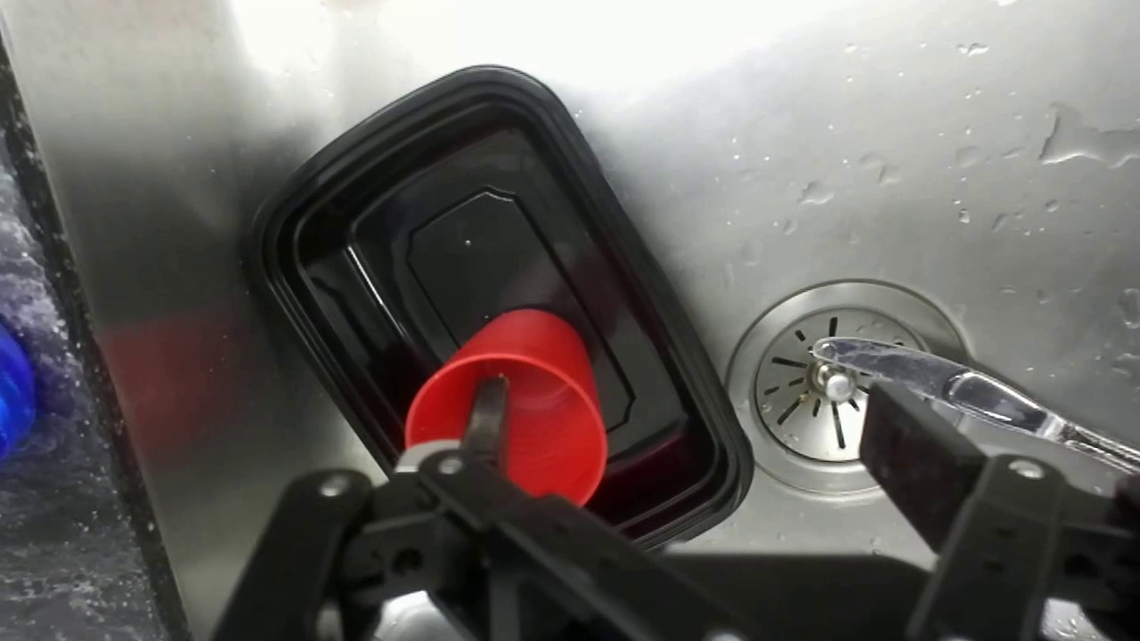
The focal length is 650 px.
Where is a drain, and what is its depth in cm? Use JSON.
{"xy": [797, 397], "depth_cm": 32.0}
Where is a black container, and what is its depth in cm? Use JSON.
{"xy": [445, 223], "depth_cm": 30.1}
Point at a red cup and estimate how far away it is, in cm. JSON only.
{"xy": [528, 348], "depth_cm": 23.4}
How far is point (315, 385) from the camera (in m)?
0.33
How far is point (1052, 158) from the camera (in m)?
0.27
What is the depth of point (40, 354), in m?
0.20
